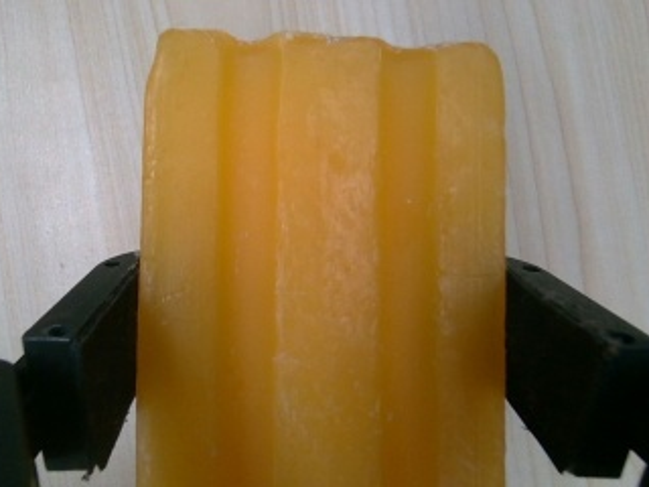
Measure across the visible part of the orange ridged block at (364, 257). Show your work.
Real size ≈ 6.4 cm
Edges: (142, 257), (503, 257)
Size in pixels = 503 - 142 = 361 px
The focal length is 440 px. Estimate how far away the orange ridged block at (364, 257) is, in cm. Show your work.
Depth = focal length × real size / size in pixels = 440 × 6.4 / 361 = 7.8 cm
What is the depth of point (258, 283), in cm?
7.6
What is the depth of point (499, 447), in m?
0.08
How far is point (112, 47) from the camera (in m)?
0.17
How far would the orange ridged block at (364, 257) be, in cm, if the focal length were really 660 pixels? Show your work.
Depth = focal length × real size / size in pixels = 660 × 6.4 / 361 = 11.7 cm
